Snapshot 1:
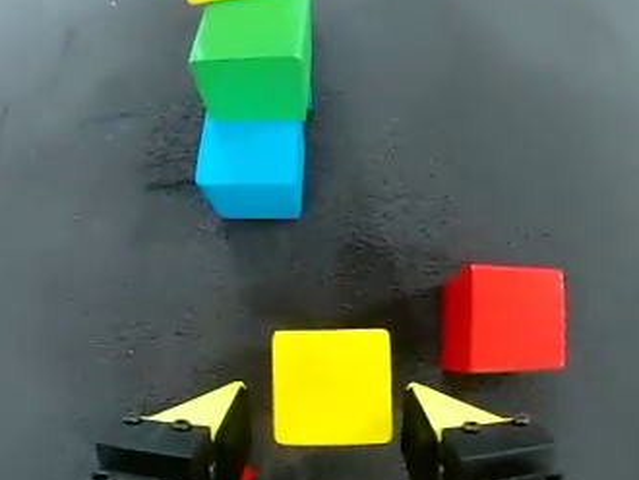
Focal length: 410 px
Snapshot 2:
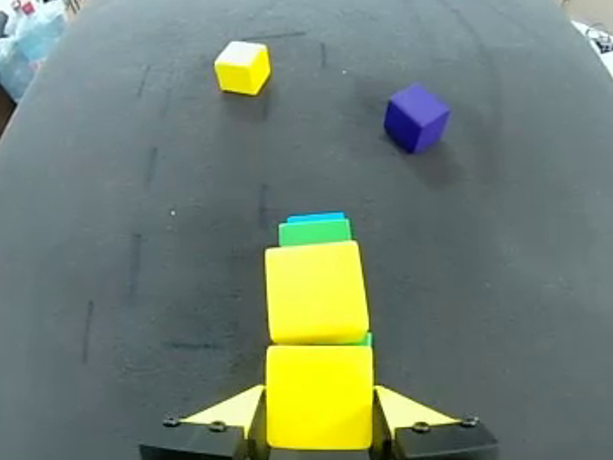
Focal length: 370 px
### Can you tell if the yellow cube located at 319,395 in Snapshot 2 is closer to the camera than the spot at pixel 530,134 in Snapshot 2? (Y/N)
Y

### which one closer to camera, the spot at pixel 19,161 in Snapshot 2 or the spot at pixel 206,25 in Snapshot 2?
Should be the spot at pixel 19,161 in Snapshot 2.

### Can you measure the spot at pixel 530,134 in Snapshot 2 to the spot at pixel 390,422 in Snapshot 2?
About 26.7 cm.

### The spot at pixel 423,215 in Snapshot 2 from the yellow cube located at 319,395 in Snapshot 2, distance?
Estimated: 15.3 cm.

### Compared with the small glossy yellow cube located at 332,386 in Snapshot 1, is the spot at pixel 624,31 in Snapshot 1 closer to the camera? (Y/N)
N

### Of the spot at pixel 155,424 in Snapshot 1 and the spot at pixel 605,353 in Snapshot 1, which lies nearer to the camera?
The spot at pixel 155,424 in Snapshot 1 is nearer the lens.

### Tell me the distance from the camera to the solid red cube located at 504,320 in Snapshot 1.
Roughly 10.6 cm from the viewpoint.

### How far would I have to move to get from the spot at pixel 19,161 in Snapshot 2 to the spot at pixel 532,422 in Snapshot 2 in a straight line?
Estimated: 46.1 cm.

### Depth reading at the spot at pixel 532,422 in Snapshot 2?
It's 16.2 cm away.

